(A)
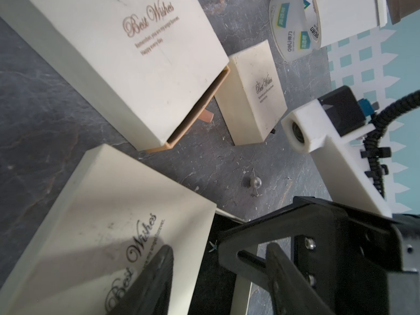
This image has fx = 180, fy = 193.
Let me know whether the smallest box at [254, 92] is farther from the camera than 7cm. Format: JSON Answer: {"result": true}
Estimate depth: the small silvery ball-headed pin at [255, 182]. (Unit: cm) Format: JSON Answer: {"result_cm": 21.0}
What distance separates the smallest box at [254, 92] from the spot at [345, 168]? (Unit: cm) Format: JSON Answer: {"result_cm": 9.5}
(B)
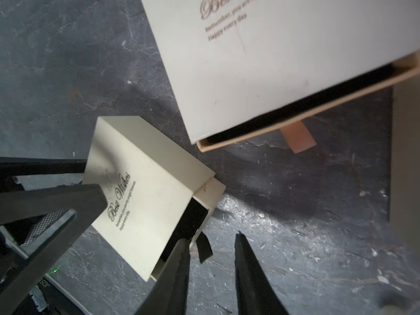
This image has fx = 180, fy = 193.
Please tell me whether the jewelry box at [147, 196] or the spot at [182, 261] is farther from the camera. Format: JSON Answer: {"result": "jewelry box at [147, 196]"}
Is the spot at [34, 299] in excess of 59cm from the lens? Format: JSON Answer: {"result": false}
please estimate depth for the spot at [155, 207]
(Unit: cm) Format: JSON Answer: {"result_cm": 11.2}
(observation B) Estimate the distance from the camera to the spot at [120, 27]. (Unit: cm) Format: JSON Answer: {"result_cm": 13.7}
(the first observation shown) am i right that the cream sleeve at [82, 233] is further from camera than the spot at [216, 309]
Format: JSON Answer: {"result": false}
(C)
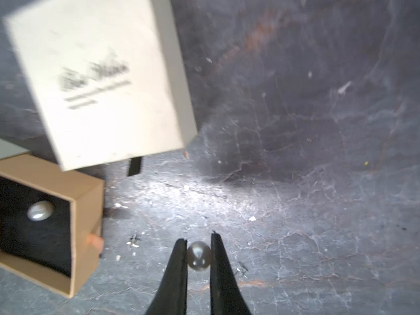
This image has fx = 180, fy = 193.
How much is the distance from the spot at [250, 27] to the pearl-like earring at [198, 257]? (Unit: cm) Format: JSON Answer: {"result_cm": 12.0}
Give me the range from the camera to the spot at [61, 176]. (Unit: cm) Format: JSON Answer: {"result_cm": 12.7}
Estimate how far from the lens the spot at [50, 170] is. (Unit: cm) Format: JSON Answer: {"result_cm": 12.9}
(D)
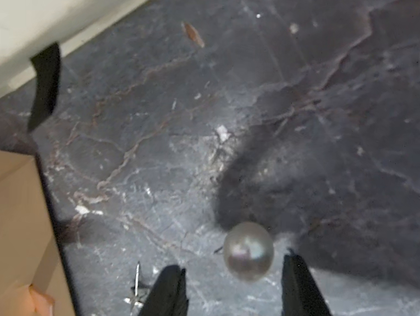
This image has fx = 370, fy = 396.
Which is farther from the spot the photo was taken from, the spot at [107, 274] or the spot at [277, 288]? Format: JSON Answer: {"result": "spot at [107, 274]"}
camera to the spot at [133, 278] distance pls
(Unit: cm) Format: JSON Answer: {"result_cm": 14.2}
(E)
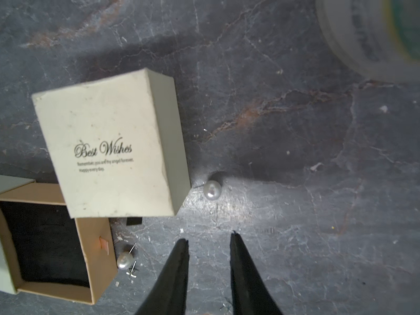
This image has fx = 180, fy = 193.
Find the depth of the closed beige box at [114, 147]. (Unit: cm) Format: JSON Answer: {"result_cm": 10.2}
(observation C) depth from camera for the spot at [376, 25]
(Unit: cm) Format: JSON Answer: {"result_cm": 9.6}
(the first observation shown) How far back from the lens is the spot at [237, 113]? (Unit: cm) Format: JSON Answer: {"result_cm": 17.5}
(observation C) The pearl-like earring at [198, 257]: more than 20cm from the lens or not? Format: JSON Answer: {"result": false}
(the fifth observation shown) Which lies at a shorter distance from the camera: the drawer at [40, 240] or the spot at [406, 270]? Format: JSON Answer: {"result": "spot at [406, 270]"}
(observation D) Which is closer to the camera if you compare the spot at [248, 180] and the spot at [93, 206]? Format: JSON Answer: {"result": "spot at [248, 180]"}
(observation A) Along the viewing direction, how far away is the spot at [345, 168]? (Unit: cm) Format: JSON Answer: {"result_cm": 12.4}
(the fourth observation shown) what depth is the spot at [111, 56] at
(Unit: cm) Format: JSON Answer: {"result_cm": 9.9}
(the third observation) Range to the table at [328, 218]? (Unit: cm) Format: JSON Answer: {"result_cm": 12.8}
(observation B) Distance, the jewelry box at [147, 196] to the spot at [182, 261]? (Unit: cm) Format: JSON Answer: {"result_cm": 4.9}
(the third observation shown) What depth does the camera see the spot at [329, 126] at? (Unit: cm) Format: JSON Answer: {"result_cm": 11.2}
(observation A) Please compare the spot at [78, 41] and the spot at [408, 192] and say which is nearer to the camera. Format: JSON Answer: {"result": "spot at [78, 41]"}
